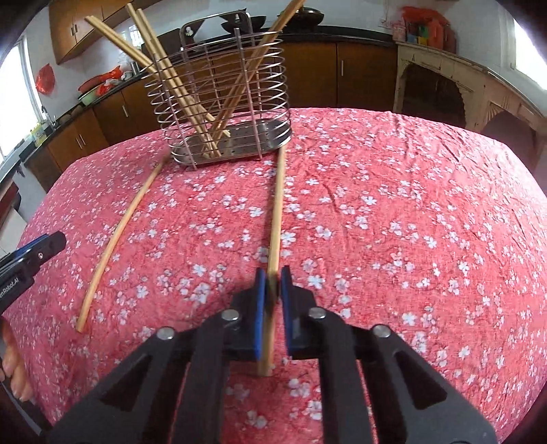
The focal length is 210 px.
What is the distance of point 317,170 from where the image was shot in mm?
196

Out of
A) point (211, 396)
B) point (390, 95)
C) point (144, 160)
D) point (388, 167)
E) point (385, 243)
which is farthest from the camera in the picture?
point (390, 95)

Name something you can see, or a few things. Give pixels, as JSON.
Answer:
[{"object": "pale wooden side table", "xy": [462, 85]}, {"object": "wire utensil basket", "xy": [222, 99]}]

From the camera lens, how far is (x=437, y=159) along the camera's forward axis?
0.652 ft

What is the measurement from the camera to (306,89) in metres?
1.12

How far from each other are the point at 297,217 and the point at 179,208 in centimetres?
10.9

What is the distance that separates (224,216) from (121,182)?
0.640ft

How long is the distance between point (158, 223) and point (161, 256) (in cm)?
3.9

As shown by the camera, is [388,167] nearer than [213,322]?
No

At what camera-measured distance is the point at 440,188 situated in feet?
0.55

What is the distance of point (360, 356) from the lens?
0.210 ft

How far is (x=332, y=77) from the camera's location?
3.383 feet

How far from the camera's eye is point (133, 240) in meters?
0.16

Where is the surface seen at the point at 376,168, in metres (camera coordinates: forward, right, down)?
(0.192, 0.107, -0.055)

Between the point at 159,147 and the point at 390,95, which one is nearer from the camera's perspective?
the point at 159,147

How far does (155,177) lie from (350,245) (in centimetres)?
22.7

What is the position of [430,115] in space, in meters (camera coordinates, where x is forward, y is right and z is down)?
(0.731, 0.798, -0.544)

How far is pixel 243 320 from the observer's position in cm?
7.8
